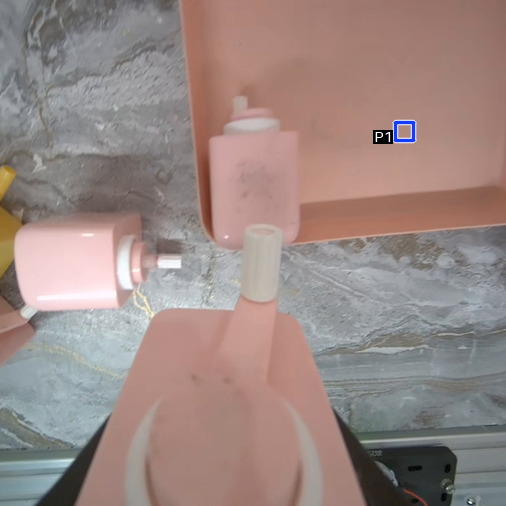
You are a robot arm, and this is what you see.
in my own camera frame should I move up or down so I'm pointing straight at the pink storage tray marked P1 Up
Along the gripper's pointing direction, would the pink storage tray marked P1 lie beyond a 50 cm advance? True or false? False
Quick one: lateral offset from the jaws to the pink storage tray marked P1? 15.1 cm right
